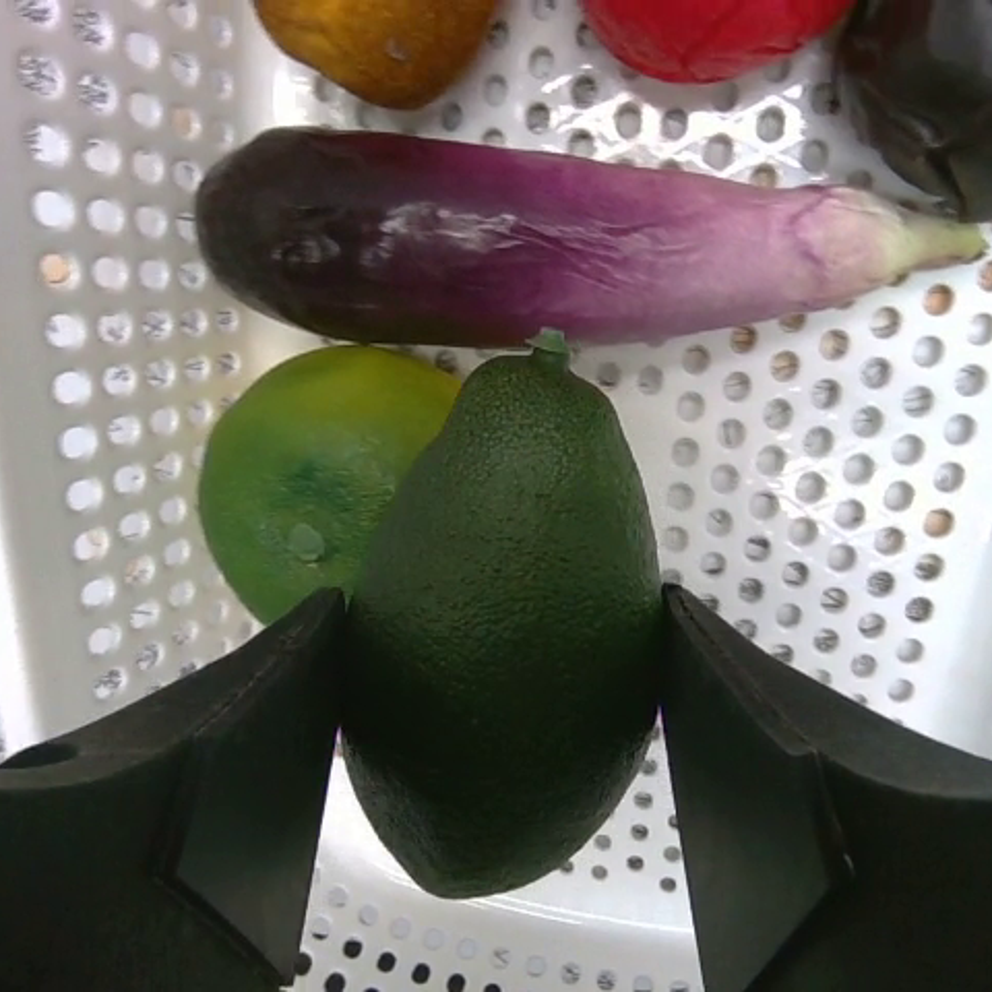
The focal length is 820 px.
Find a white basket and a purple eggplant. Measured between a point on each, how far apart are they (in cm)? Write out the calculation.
White basket: at (912, 484), depth ≈ 20.0 cm
Purple eggplant: at (356, 236), depth ≈ 16.5 cm
Gap across the image ≈ 14.0 cm
Depth gap = 20.0 - 16.5 = 3.5 cm
Total distance = sqrt(gap across the image^2 + depth gap^2) = sqrt(14.0^2 + 3.5^2) = 14.4 cm
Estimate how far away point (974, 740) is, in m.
0.210
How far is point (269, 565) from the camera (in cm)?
17.7
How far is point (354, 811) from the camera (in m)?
0.268
